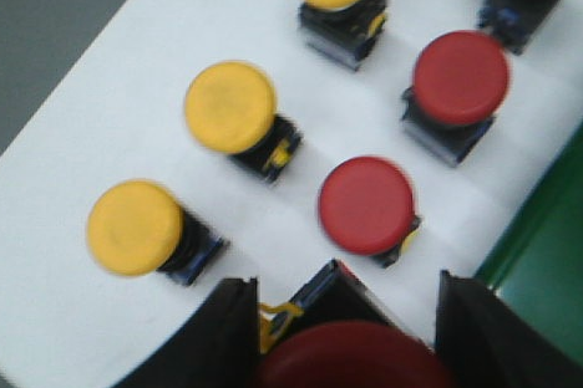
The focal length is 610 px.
**For a 8 cm opening, is the red button near (365, 200) narrow enough?**
yes

**Say the depth of the red button near (365, 200).**
approximately 23.4 cm

